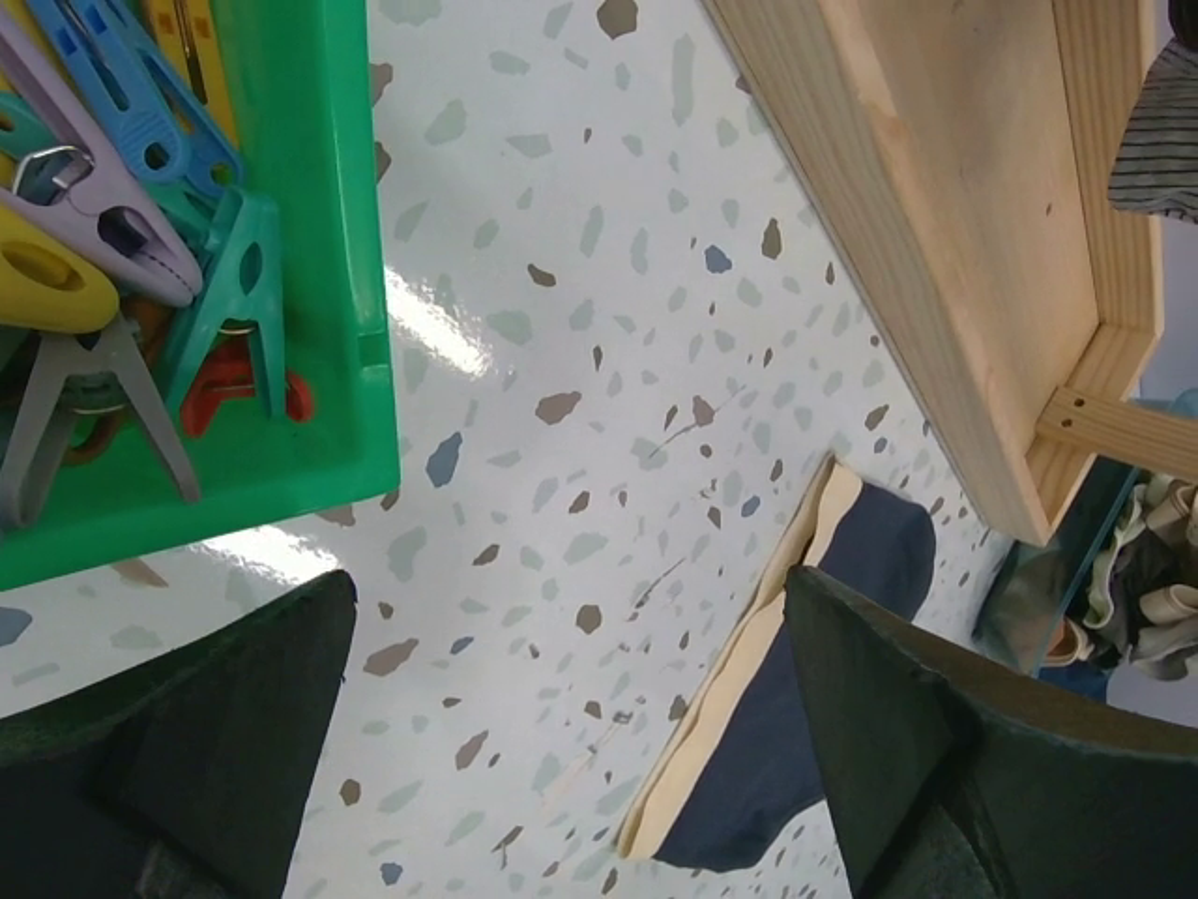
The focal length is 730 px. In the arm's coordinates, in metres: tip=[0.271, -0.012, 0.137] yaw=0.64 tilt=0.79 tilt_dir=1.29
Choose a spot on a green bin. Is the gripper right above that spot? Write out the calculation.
Green bin: at (300, 244)
Spot straight below the gripper: (336, 408)
Gap right in the picture ≈ -0.022 m
Gap up in the picture ≈ 0.060 m
Picture right, in the arm's axes = (cos(yaw), sin(yaw)) = (cos(0.64), sin(0.64)) = (0.802, 0.597)
Picture up, in the arm's axes = (-sin(yaw), cos(yaw)) = (-0.597, 0.802)
Move = gap right · picture right + gap up · picture up = -0.022 · (0.802, 0.597) + 0.060 · (-0.597, 0.802) = (-0.053, 0.035) m
Goal = tip + move = (0.271, -0.012) + (-0.053, 0.035) = (0.218, 0.023) m
Length of the move = √((-0.053)² + 0.035²) = 0.064 m
Lined up (within 0.02 m)? 0.064 ≥ 0.02, so no
